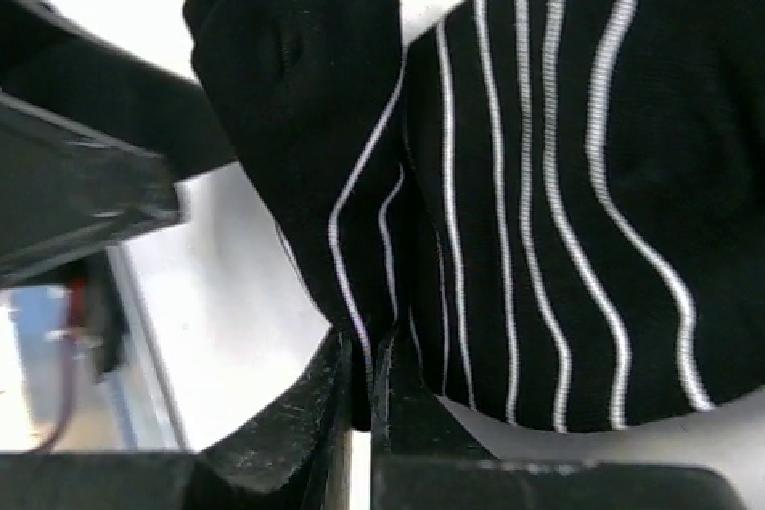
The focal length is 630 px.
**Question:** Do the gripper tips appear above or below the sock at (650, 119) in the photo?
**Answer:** Below

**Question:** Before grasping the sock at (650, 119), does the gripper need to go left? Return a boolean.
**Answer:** False

